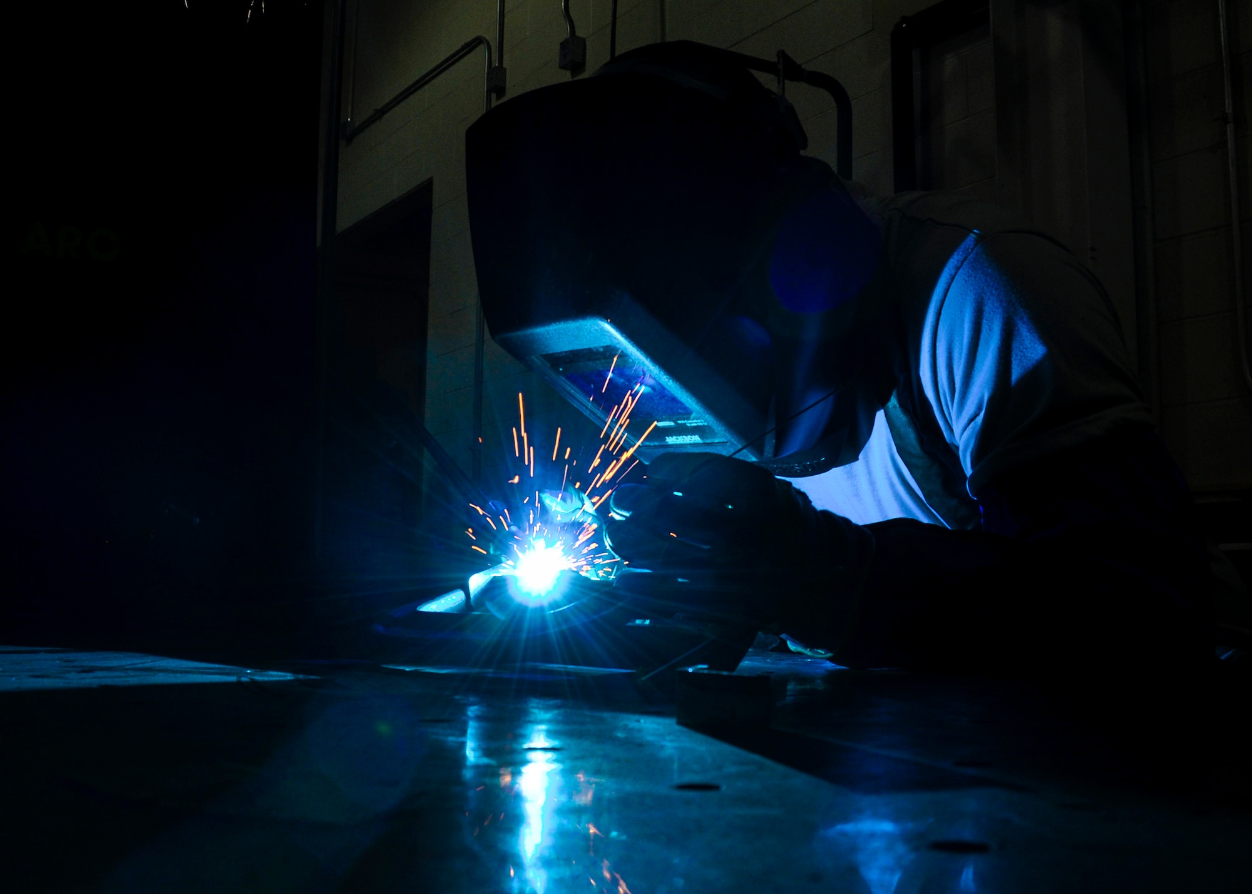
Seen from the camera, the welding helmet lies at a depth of 889 mm.
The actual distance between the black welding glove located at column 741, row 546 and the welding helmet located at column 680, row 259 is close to 213 mm.
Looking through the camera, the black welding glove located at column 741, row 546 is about 812 mm away.
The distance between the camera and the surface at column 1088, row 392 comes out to 862 mm.
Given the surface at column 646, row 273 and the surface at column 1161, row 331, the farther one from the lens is the surface at column 1161, row 331.
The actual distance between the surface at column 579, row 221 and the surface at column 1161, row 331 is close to 741 mm.
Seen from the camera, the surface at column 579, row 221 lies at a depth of 874 mm.
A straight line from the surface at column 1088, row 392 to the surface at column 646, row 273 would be 311 mm long.
